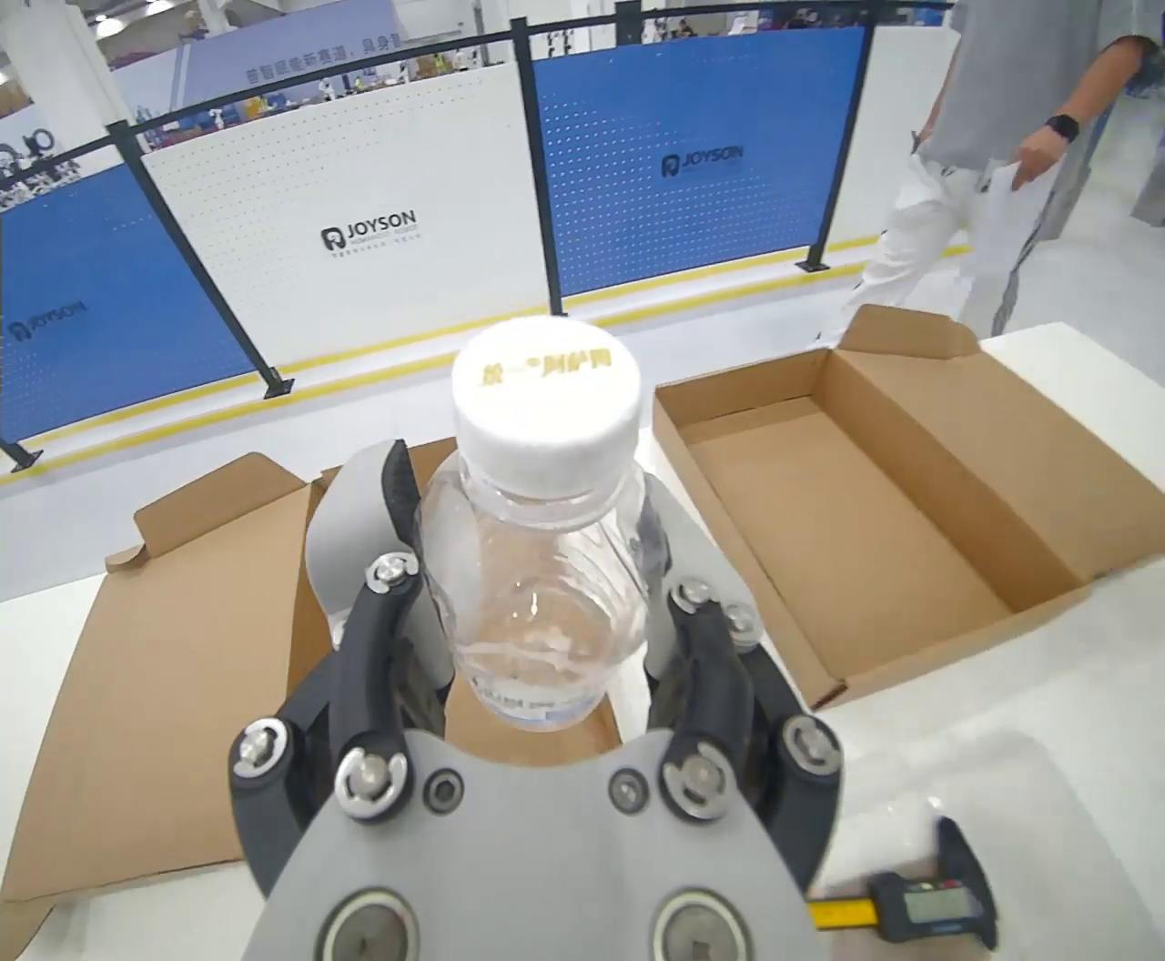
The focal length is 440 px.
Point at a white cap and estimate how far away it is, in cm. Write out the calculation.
Pixel: (543, 391)
Edge pixels: (454, 408), (639, 408)
Size in pixels = 639 - 454 = 185 px
Physical size ≈ 3.4 cm
Depth = focal length * physical size / size in pixels = 440 * 3.4 / 185 = 8.1 cm
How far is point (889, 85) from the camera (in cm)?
187.9
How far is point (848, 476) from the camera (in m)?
0.44
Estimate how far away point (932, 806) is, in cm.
26.5
